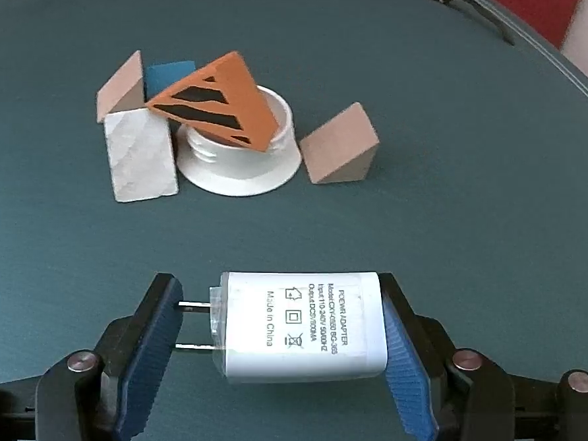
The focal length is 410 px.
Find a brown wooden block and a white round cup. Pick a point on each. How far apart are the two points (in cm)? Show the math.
Brown wooden block: pixel (339, 150), depth: about 19.4 cm
White round cup: pixel (222, 168), depth: about 18.5 cm
Gap across the image: about 5.6 cm
Depth gap = 19.4 - 18.5 = 0.9 cm
Straight-line distance = sqrt(gap across the image^2 + depth gap^2) = sqrt(5.6^2 + 0.9^2) = 5.7 cm
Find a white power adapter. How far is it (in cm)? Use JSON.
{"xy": [273, 326], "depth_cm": 10.1}
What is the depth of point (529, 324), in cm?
15.3
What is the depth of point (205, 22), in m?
0.30
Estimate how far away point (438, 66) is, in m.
0.30
